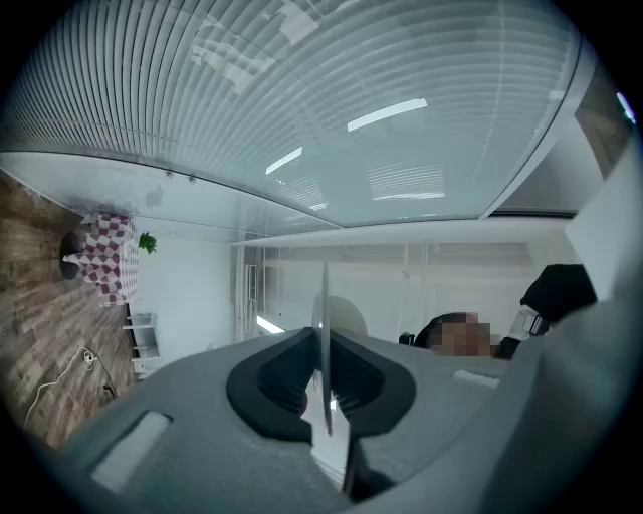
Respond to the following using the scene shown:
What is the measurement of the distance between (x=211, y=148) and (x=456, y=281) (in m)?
2.52

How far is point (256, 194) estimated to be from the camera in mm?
765

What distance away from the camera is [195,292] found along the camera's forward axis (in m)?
2.96

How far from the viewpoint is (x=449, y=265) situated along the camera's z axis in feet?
5.21

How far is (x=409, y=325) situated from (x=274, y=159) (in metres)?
2.42

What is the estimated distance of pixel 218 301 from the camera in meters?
3.42

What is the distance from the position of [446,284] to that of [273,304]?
3710mm

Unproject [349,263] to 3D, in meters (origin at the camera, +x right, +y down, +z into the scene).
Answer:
(0.511, 0.124, 2.561)

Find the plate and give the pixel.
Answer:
[325,320]

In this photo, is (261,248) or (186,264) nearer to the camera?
(186,264)

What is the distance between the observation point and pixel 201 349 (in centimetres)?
300.7

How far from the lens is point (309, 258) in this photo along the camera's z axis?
2995mm

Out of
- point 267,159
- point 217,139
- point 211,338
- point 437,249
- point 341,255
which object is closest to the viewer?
point 217,139

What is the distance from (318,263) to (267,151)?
2.48 meters

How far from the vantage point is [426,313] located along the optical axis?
175.0 centimetres

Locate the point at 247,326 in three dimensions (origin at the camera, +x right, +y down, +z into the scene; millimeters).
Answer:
(-1923, 1897, 3625)

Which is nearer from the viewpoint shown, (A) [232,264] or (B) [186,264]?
(B) [186,264]

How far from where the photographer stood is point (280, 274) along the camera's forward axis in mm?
3588
